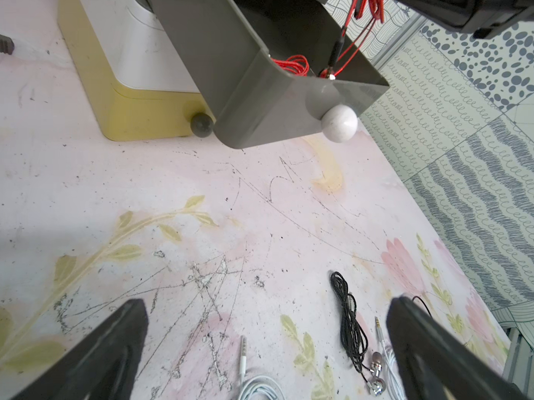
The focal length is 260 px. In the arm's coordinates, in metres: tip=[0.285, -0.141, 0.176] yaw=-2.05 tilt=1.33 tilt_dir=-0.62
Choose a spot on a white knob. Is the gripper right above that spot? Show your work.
White knob: at (339, 122)
Going straight down, the gripper lands at: (156, 387)
Error right in the image: about 0.052 m
Error up in the image: about 0.132 m
Image right, in the arm's axes = (cos(yaw), sin(yaw)) = (cos(-2.05), sin(-2.05)) = (-0.461, -0.887)
Image up, in the arm's axes = (-sin(yaw), cos(yaw)) = (0.887, -0.461)
Move = error right * image right + error up * image up = 0.052 * (-0.461, -0.887) + 0.132 * (0.887, -0.461) = (0.093, -0.107) m
Target = tip + move = (0.285, -0.141) + (0.093, -0.107) = (0.378, -0.248) m
Distance to move = sqrt(0.093^2 + (-0.107)^2) = 0.142 m
Lined up (within 0.02 m)? 0.142 >= 0.02, so no
